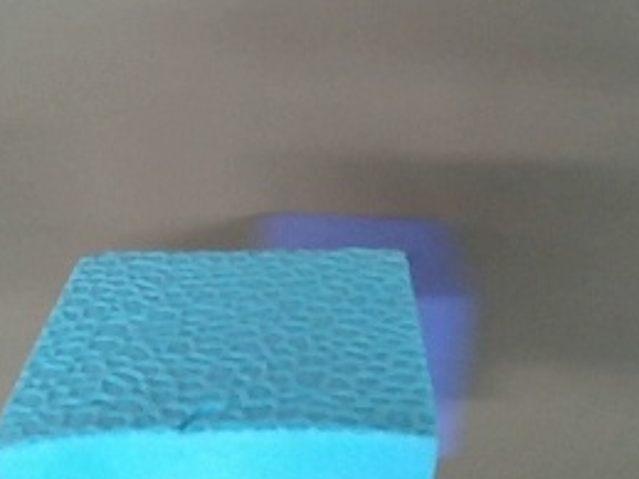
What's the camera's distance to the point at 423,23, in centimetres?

Estimated at 31.9cm.

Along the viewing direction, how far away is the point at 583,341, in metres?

It's about 0.372m away.

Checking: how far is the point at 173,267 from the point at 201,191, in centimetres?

Estimated: 17.8cm.

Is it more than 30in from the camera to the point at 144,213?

no

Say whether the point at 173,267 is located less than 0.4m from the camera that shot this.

yes

